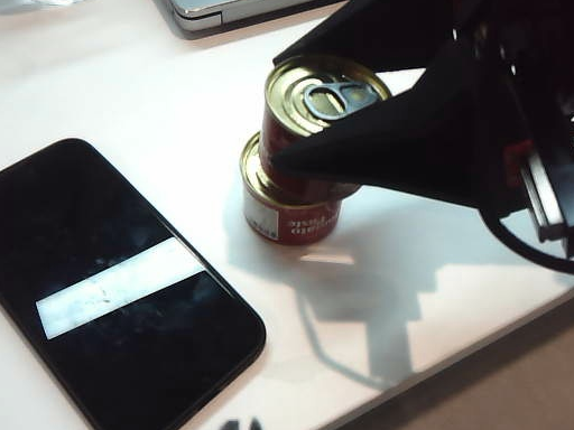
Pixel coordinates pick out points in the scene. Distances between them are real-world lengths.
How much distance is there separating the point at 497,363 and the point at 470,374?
2.54 inches

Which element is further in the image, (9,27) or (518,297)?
(9,27)

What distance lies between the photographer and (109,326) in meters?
0.222

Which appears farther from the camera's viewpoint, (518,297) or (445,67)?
(518,297)

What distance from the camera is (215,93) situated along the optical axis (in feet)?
1.062

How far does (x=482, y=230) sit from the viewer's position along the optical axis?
27.0 centimetres

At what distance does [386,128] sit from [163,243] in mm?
127

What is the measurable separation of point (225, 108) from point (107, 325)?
154 mm

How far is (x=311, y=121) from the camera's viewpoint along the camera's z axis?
20.0 centimetres

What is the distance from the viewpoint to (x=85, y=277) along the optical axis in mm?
234

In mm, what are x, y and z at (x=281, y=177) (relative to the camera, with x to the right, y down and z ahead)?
(-2, -16, 216)

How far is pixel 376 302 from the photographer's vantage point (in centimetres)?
24.3

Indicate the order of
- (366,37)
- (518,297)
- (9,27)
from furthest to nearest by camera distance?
1. (9,27)
2. (518,297)
3. (366,37)

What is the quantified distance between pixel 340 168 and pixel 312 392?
98 mm

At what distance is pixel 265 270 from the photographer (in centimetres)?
25.1

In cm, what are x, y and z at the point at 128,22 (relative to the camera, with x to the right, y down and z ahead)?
(-10.9, -13.2, 36.1)

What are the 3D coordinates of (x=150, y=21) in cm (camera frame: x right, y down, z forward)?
(-9.4, -13.4, 36.2)

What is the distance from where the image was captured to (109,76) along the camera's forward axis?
0.328 meters

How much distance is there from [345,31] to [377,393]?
0.511ft

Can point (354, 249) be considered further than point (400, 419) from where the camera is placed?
No

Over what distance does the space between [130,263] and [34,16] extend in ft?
0.736

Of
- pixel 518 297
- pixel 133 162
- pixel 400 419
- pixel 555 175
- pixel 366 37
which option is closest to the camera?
pixel 555 175

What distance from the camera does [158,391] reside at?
0.679 feet
